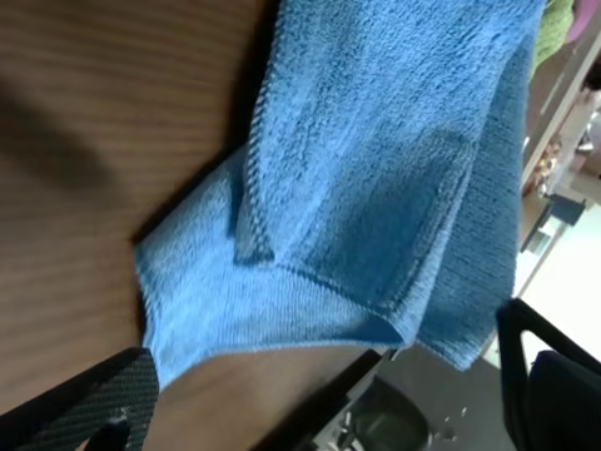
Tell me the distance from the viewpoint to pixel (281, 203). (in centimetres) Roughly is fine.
15
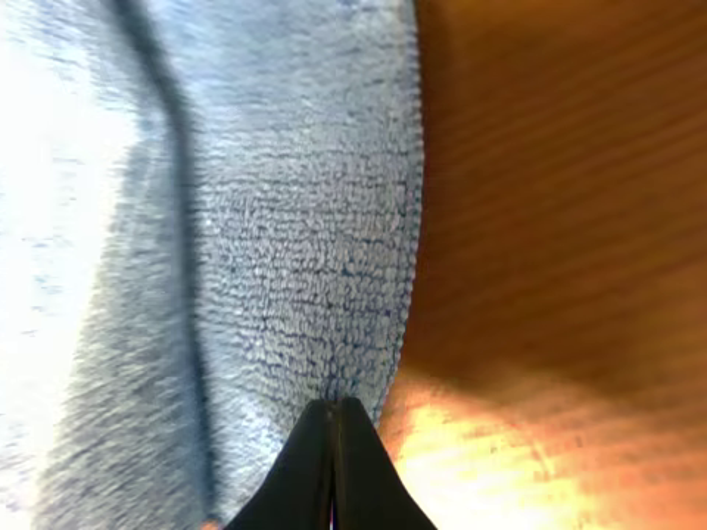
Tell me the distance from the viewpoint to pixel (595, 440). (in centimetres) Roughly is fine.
11
